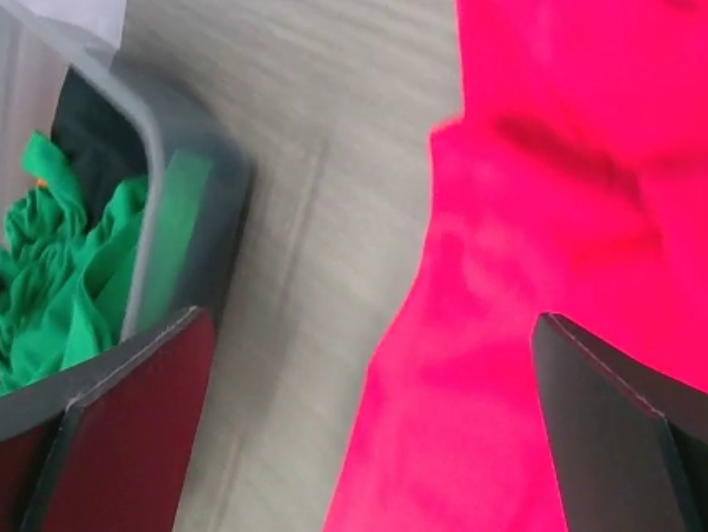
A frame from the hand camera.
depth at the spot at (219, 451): 0.500 metres
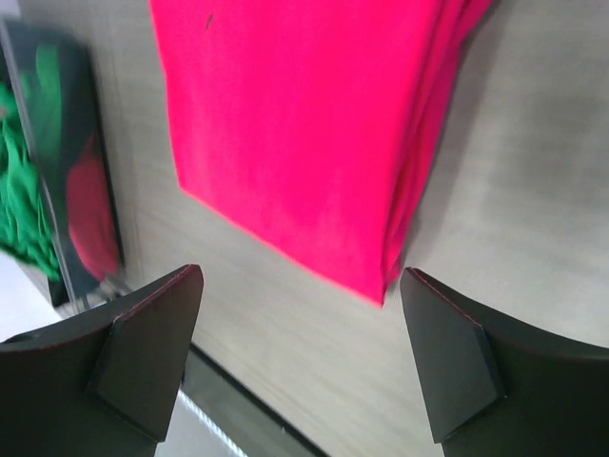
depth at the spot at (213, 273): 0.407 metres
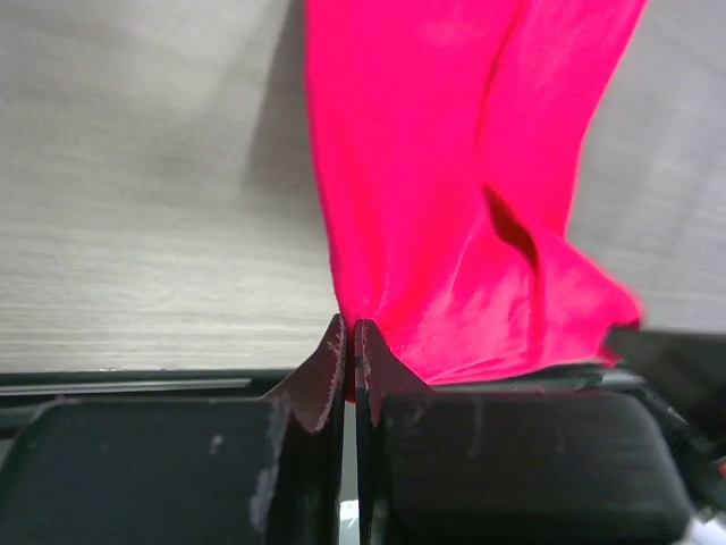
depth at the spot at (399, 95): 0.235 metres
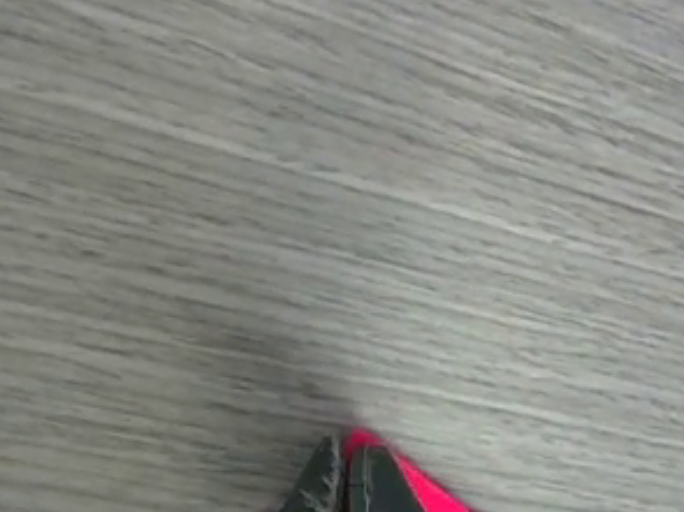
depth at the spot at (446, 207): 0.152 metres
